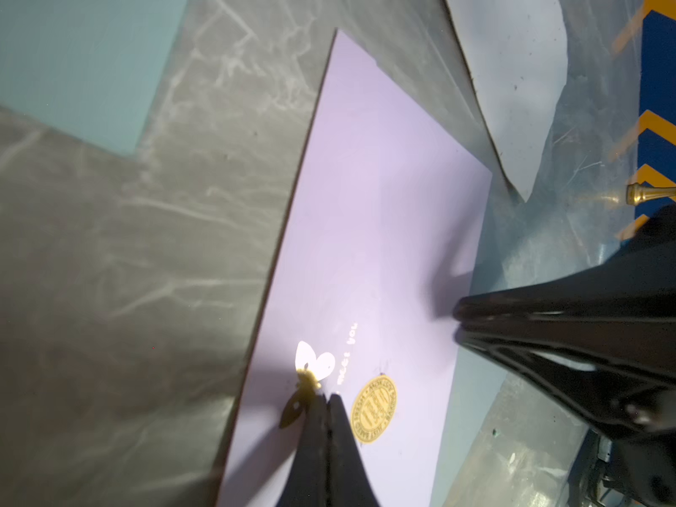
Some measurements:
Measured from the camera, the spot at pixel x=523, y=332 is 0.12 m away.
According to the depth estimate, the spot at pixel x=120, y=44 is 0.06 m from the camera.
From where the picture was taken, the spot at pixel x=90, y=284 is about 0.06 m away.
